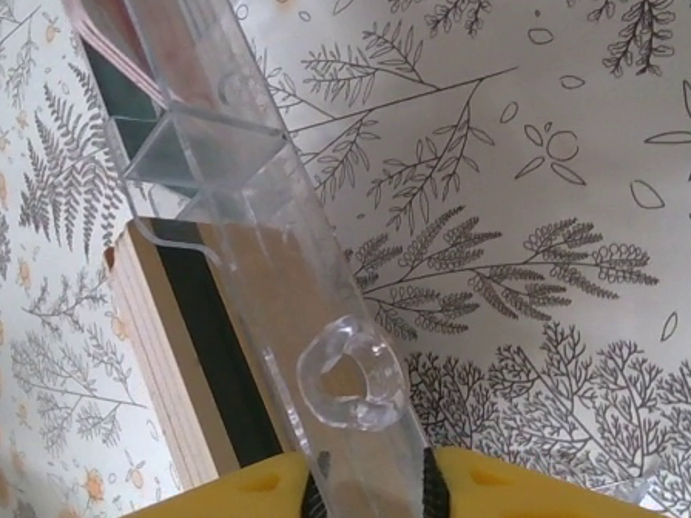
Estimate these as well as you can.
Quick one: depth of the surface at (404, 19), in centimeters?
I'd say 17.9 cm.
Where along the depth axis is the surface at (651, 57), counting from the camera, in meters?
0.137 m or so.
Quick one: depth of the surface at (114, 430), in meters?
About 0.316 m from the camera.
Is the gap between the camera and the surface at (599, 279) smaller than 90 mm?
no
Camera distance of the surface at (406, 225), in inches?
7.3 in or so.
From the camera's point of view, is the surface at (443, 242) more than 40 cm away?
no
